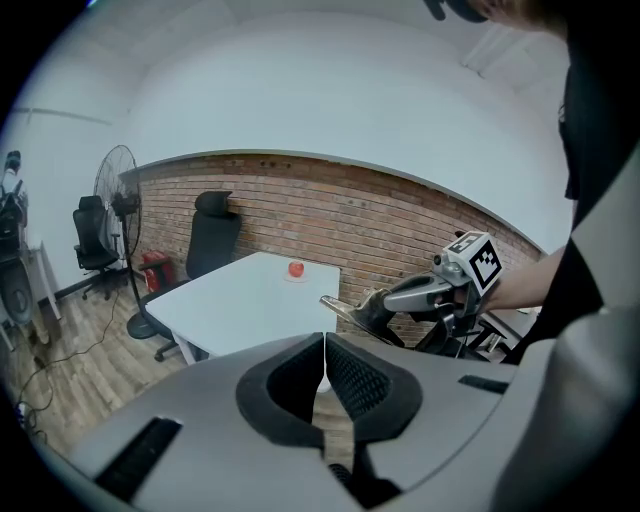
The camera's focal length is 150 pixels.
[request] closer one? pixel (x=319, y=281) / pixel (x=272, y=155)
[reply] pixel (x=319, y=281)
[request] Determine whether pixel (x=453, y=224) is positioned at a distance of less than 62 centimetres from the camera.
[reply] no
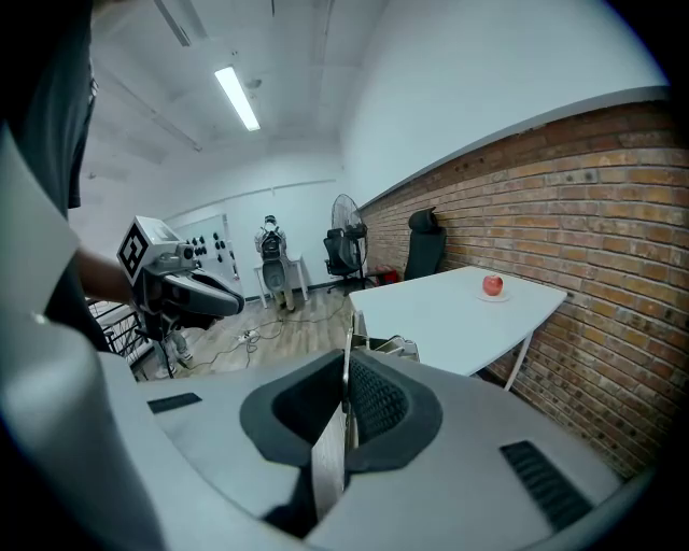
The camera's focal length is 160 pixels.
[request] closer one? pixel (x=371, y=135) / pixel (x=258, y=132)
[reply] pixel (x=371, y=135)
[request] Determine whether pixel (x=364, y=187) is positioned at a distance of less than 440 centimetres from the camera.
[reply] yes
